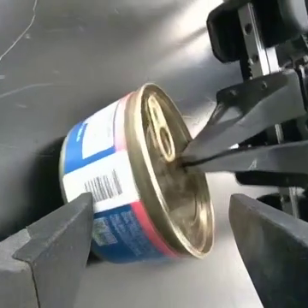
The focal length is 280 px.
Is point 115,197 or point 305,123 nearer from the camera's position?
point 115,197

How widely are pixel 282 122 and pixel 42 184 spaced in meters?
0.135

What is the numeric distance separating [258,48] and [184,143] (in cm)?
7.3

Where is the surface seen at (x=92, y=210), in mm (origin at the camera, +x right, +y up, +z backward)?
(-23, -22, -104)

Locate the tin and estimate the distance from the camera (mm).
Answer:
[118, 197], 105 mm

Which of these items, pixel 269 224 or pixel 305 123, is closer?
pixel 269 224

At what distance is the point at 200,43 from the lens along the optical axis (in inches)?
13.42

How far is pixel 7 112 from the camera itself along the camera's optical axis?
12.6 cm

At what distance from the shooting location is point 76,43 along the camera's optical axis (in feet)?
0.583

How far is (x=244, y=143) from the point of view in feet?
0.605

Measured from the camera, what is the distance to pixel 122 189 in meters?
0.104

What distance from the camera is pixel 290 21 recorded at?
0.534 feet

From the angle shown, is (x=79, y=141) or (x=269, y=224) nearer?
(x=269, y=224)

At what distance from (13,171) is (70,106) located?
0.174 ft

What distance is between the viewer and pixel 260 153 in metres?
0.165

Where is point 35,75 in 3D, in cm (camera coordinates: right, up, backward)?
(-6.3, 4.2, -14.4)

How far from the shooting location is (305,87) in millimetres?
177

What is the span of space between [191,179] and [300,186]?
0.066m
